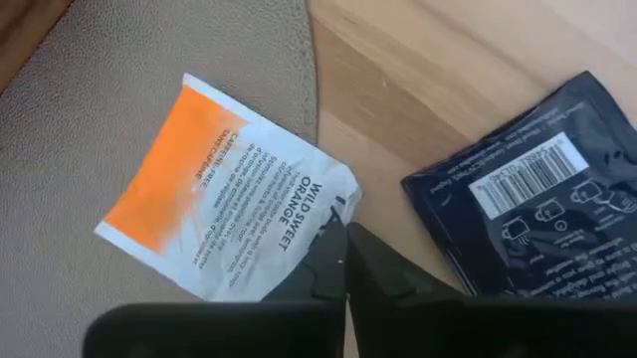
is the spot at (197, 199) closer than 5 cm to the camera
Answer: nope
is the orange-and-white sachet at (215, 189) closer than 5 cm to the camera
Answer: nope
is the dark navy sachet at (527, 199) closer than 4 cm to the camera
Answer: nope
